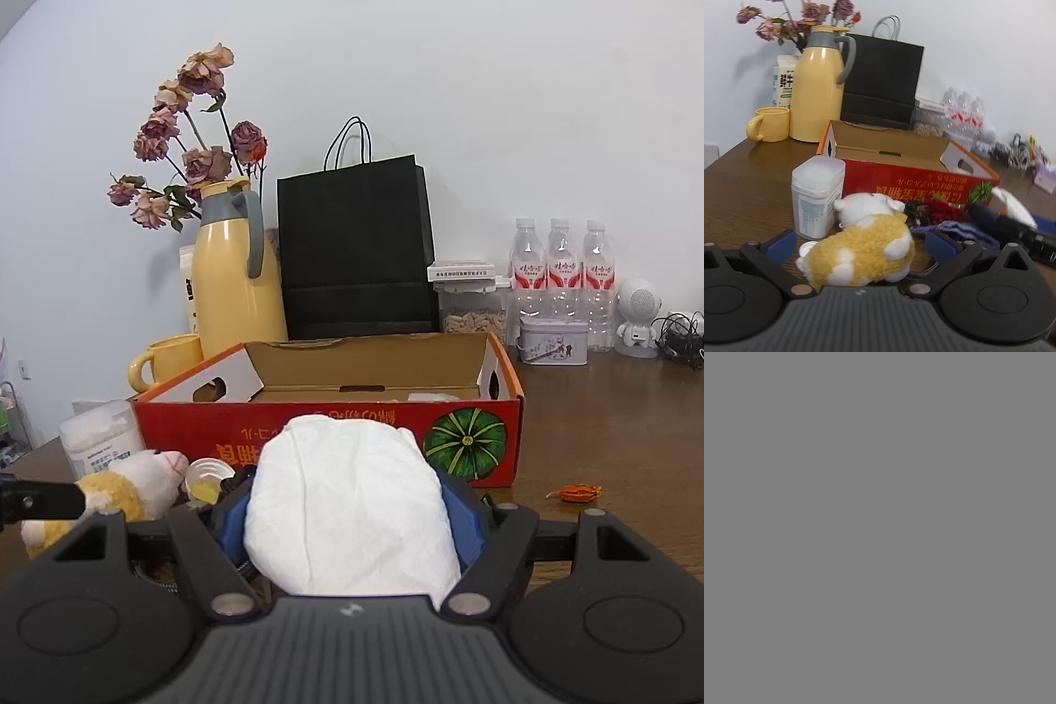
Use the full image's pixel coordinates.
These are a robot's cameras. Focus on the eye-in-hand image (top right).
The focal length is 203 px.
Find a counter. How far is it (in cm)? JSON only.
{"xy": [735, 184], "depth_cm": 29.7}
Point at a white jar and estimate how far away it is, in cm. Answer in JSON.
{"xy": [816, 197], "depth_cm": 19.4}
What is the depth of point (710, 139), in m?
0.762
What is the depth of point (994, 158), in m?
0.727
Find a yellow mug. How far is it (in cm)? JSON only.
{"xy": [773, 125], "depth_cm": 46.0}
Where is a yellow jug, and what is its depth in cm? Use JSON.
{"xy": [819, 92], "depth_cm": 44.9}
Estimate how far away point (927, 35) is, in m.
0.570
